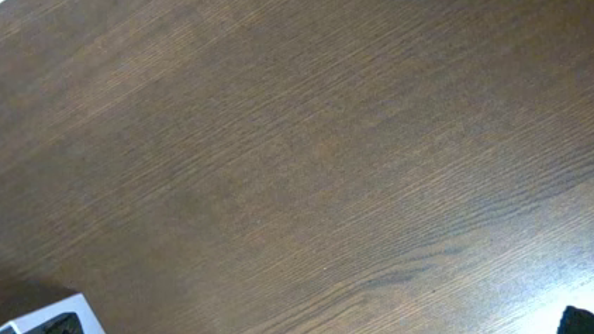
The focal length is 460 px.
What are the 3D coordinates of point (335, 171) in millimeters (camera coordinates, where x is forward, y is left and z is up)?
(411, -35, -4)

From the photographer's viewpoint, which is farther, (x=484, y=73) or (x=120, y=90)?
(x=120, y=90)

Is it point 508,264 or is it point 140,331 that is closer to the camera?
point 508,264

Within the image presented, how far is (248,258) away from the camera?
1.362 ft

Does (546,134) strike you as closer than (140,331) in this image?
Yes

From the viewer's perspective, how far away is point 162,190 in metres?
0.426

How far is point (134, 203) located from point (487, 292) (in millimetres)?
329

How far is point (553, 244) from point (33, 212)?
1.569 ft

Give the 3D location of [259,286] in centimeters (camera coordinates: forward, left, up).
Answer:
(41.3, 3.3, -10.8)

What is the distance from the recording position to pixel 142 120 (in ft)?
1.414

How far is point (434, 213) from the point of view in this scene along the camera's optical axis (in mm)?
400

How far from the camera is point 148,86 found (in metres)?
0.432

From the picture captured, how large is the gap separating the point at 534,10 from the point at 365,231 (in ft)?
0.808

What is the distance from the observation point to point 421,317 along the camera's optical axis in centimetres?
39.8

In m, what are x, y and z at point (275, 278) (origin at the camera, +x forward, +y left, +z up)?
(0.412, 0.019, -0.100)

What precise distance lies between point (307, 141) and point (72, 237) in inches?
9.45

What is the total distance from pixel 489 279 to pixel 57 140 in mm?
418

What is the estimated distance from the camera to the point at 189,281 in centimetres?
42.0

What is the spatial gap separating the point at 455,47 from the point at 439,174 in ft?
0.374

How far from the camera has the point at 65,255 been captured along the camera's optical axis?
433 mm

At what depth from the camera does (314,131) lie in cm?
41.4
